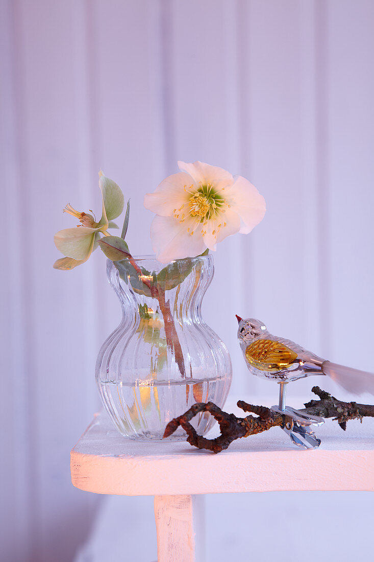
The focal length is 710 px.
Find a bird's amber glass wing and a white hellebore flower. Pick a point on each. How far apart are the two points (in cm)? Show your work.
Bird's amber glass wing: pixel (269, 355), depth ~ 40.2 cm
White hellebore flower: pixel (200, 209), depth ~ 41.2 cm
Gap in the image plane ~ 9.2 cm
Depth gap = 41.2 - 40.2 = 1.0 cm
Straight-line distance = sqrt(gap in the image plane**2 + depth gap**2) = sqrt(9.2**2 + 1.0**2) = 9.3 cm
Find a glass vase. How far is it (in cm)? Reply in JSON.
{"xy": [161, 348], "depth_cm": 42.7}
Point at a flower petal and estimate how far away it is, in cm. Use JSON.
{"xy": [246, 204], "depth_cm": 41.1}
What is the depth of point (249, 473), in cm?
39.1
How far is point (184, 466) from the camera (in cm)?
38.9
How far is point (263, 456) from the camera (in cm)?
39.2
